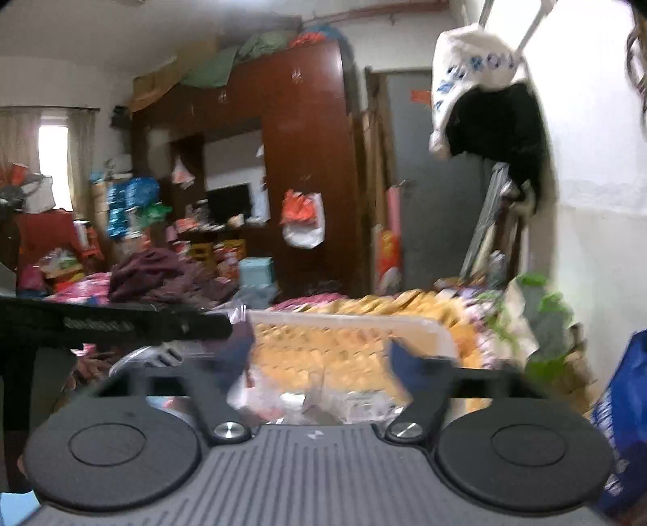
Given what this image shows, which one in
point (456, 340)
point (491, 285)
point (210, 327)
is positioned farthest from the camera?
point (491, 285)

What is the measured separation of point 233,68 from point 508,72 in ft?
8.079

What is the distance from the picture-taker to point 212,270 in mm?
2744

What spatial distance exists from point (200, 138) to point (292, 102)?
1240 millimetres

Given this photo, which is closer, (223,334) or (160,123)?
(223,334)

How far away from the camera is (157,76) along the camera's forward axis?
8.665 ft

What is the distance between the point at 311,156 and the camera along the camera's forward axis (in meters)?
2.380

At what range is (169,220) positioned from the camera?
298.8 cm

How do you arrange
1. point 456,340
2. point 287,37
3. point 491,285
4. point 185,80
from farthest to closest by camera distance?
1. point 185,80
2. point 287,37
3. point 491,285
4. point 456,340

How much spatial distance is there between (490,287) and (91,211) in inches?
161.70

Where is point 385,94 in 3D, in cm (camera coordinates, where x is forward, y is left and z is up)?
(237.7, -59.1, 159.5)

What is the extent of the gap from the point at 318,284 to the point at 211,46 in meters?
2.712

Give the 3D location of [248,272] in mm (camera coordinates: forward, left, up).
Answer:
(2663, 641, -26)

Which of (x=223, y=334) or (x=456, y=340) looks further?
(x=456, y=340)

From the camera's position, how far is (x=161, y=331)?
0.139 meters

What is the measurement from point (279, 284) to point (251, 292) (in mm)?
1157

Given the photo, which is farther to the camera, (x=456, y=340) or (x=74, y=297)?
(x=74, y=297)

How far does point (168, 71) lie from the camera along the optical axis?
101.82 inches

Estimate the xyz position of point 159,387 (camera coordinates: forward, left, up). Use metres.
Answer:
(0.073, 0.047, -0.034)

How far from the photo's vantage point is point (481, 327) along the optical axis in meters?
0.915

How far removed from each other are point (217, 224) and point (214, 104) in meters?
1.251

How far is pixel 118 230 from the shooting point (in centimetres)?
281.1

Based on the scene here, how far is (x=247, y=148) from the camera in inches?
118.21
